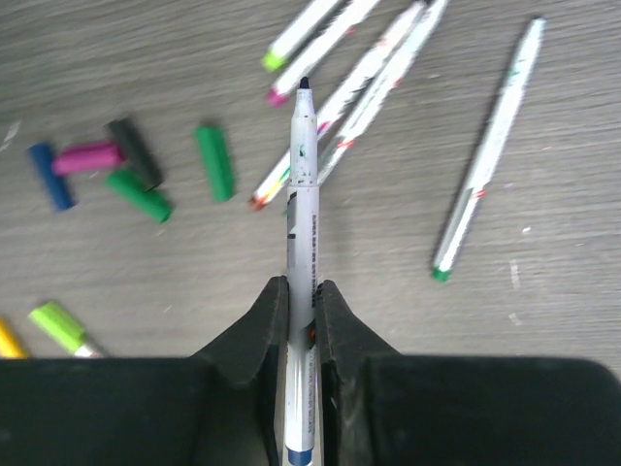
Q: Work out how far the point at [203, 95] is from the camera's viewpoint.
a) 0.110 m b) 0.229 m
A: b
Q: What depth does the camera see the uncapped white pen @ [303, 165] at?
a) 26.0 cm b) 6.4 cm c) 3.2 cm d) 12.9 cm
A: d
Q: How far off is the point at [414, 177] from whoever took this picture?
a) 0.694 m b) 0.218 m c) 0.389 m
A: b
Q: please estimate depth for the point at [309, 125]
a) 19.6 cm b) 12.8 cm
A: b
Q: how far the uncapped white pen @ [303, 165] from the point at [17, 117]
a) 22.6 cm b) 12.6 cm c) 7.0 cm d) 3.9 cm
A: a
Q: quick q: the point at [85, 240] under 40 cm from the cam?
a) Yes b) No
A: a
